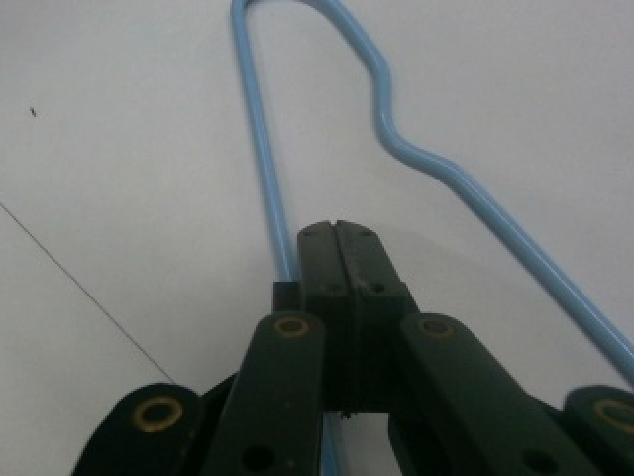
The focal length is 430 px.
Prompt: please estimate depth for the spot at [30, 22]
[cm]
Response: About 14.4 cm.

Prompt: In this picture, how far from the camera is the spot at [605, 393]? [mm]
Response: About 57 mm.

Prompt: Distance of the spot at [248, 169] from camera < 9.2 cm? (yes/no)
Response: No.

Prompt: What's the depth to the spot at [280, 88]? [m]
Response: About 0.130 m.

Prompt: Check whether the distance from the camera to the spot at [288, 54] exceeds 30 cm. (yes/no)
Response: No.

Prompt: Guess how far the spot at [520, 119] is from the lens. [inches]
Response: About 4.8 in.

